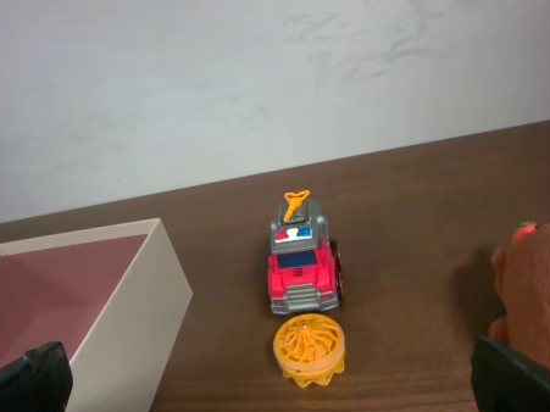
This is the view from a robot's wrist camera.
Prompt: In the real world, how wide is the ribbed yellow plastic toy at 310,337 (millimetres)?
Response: 49 mm

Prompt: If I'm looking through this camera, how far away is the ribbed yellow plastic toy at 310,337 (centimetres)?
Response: 28.4 cm

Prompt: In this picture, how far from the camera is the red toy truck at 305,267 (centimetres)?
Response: 32.5 cm

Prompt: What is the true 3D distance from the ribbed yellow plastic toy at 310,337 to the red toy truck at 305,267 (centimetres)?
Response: 6.1 cm

